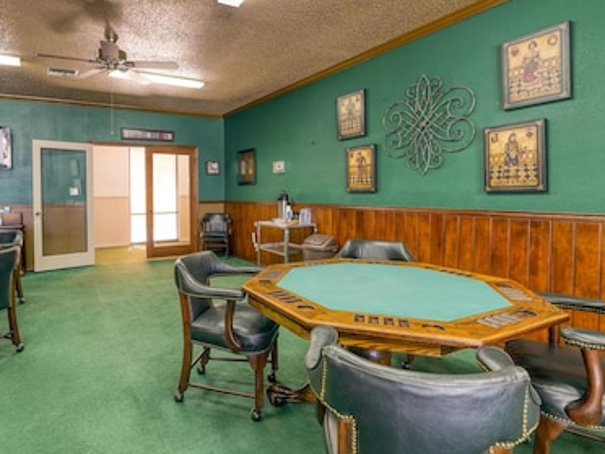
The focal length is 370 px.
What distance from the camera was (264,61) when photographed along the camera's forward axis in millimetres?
4280

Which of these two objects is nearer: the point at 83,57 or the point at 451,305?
the point at 451,305

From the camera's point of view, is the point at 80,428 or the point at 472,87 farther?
the point at 472,87

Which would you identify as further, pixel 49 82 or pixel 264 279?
pixel 49 82

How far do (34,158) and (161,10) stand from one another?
13.0 feet

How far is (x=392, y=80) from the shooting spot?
13.3 feet

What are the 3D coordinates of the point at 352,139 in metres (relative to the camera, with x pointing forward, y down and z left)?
(4.55, -1.08, -0.53)

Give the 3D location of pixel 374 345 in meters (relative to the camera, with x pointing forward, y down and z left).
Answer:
(1.46, 0.43, -0.24)

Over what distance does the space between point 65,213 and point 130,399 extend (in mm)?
4728

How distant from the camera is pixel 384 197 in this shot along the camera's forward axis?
4.28m

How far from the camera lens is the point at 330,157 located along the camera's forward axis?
16.0 feet

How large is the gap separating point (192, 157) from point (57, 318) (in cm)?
429

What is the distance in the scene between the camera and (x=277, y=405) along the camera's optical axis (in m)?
2.28

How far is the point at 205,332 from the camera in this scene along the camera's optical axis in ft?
6.89

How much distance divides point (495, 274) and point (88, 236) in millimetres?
5821

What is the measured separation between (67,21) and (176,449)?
347 cm

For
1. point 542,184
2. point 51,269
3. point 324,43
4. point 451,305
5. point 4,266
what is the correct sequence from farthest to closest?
point 51,269 > point 324,43 > point 542,184 > point 4,266 > point 451,305

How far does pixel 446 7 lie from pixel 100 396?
402 centimetres

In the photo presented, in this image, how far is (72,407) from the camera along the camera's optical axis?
6.70ft

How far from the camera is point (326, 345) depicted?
45.2 inches

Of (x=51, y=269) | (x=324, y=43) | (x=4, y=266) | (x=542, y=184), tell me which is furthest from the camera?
(x=51, y=269)

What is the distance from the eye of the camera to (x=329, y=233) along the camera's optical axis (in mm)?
4944

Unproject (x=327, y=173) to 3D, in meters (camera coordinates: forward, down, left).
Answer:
(4.95, -0.73, -0.26)
